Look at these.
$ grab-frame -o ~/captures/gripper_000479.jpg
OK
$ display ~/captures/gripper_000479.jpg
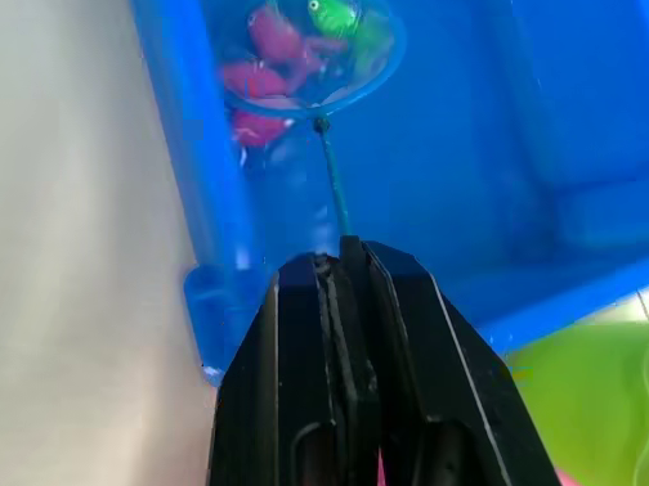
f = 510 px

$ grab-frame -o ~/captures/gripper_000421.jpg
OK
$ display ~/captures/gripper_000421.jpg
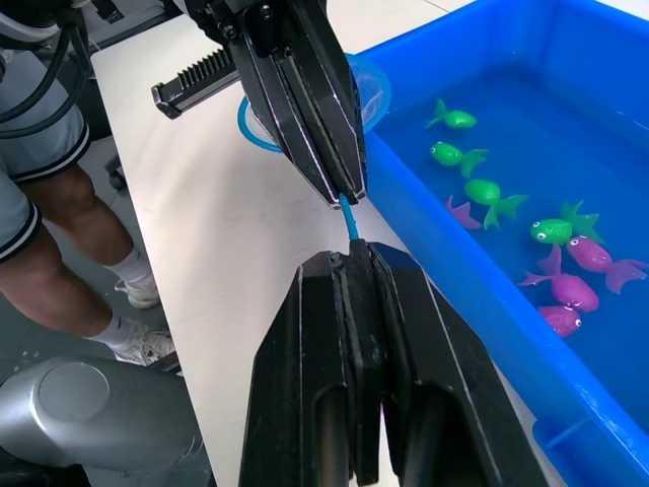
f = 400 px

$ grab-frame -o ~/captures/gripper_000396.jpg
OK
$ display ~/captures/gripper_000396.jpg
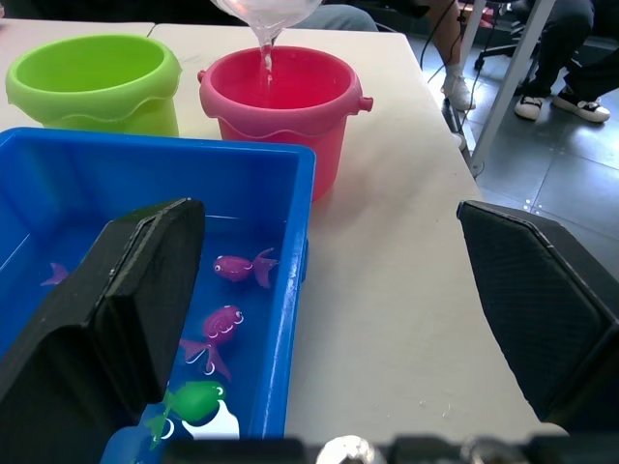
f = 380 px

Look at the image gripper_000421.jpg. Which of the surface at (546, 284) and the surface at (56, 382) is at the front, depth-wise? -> the surface at (546, 284)
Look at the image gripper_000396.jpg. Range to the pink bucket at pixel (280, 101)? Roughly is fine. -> around 33 cm
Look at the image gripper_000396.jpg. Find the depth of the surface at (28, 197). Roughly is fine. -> around 24 cm
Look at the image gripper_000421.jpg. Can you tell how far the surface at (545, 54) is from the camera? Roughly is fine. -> around 32 cm
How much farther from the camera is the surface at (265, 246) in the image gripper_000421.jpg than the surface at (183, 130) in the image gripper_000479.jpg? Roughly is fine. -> 18 cm
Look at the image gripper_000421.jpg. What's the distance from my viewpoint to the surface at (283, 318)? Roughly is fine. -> around 7 cm
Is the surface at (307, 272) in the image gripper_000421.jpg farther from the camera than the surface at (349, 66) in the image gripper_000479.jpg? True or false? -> false
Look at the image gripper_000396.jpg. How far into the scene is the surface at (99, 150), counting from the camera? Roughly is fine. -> around 23 cm
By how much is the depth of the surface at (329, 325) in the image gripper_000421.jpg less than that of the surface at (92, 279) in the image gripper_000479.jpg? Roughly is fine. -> 12 cm
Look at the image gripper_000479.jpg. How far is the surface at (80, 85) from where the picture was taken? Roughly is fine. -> around 19 cm
